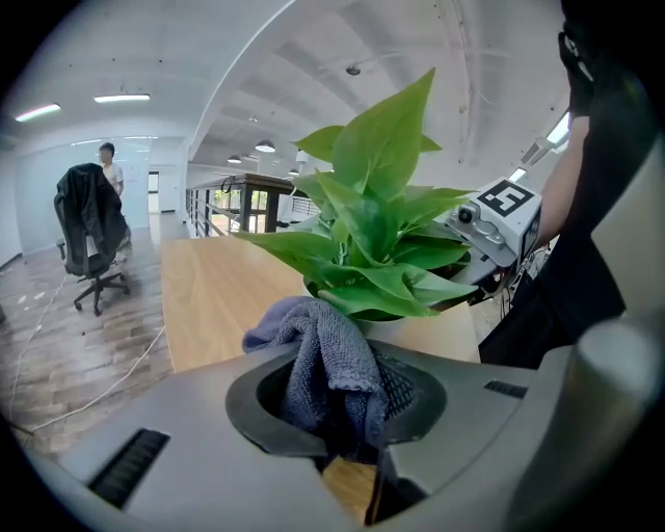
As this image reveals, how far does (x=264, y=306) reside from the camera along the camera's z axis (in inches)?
9.88

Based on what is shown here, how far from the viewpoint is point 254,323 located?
211 mm

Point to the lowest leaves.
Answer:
(364,296)

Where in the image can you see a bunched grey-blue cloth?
(327, 358)

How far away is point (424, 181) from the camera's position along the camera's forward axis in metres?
4.955

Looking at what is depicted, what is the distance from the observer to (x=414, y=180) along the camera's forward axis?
209.53 inches

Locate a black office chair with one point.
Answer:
(95, 244)
